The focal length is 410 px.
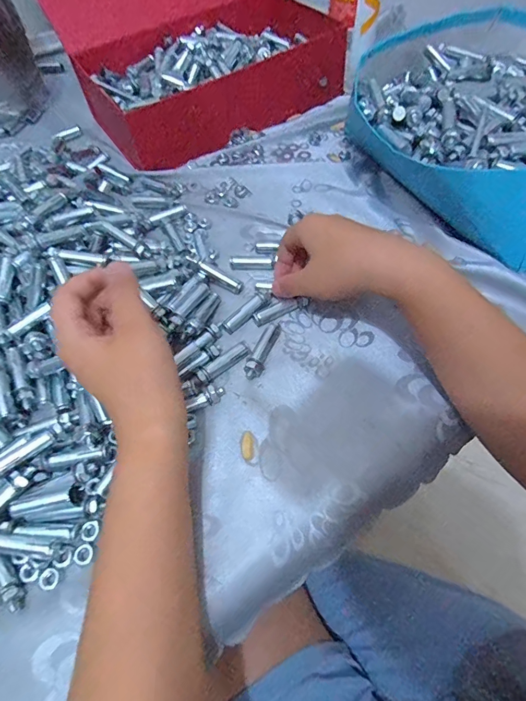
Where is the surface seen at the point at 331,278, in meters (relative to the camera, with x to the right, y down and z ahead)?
(0.052, -0.054, 0.305)

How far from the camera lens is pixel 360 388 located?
0.320 metres

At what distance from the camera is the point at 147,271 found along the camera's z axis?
1.203ft

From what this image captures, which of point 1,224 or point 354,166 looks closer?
point 1,224

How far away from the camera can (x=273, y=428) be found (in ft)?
1.001

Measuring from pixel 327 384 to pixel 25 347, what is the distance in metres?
0.258

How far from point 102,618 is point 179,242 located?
0.321 meters

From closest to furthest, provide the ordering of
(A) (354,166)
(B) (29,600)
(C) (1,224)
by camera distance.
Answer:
(B) (29,600) → (C) (1,224) → (A) (354,166)

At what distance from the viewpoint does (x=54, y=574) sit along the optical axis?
263 millimetres

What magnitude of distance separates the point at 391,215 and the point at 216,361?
0.805 feet

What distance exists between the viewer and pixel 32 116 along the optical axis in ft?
1.863

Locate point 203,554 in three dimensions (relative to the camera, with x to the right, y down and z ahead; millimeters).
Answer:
(-39, 133, 265)

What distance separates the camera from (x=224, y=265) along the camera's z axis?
392mm

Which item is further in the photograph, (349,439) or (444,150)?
(444,150)

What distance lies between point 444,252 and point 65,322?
0.328m

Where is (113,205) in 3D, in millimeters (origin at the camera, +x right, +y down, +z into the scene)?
(-160, -155, 434)

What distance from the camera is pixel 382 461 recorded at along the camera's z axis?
0.946ft

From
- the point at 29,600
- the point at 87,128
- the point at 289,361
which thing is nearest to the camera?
the point at 29,600

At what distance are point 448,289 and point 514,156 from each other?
16.3 centimetres

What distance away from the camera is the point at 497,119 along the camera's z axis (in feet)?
1.175

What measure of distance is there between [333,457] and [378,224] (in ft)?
0.841

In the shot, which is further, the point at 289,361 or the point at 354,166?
the point at 354,166

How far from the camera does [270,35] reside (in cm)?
55.8
